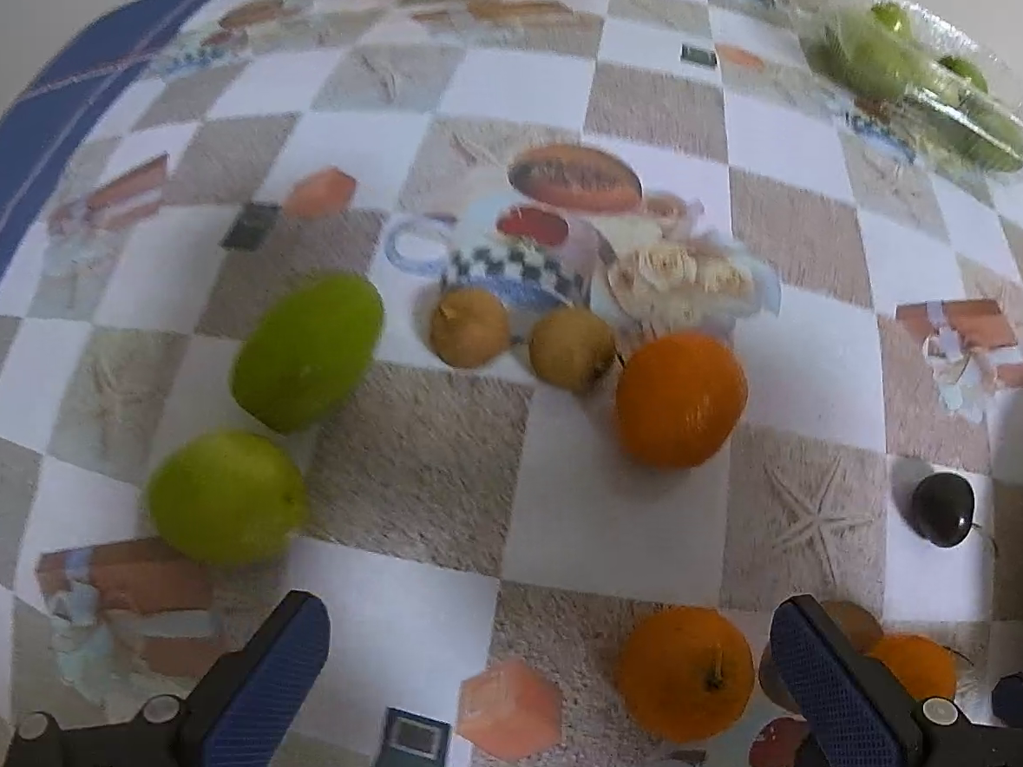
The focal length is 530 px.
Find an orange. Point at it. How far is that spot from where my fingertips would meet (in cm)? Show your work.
Where the fingertips would meet: at (544, 578), depth ≈ 13.1 cm
Orange: at (683, 390), depth ≈ 13.5 cm
Forward = object depth − fingertip depth = 13.5 − 13.1 = 0.4 cm
Right of the fingertips ≈ 3.6 cm
Down from the fingertips ≈ -4.8 cm
Straight-line distance = √(forward² + right² + down²) = √(0.4² + 3.6² + (-4.8)²) = 6.0 cm
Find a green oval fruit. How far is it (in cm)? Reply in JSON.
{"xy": [307, 350], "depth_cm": 13.7}
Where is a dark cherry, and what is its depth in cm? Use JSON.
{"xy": [943, 500], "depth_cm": 14.9}
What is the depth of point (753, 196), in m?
0.200
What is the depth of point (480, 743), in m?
0.135
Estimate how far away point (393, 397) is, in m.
0.165
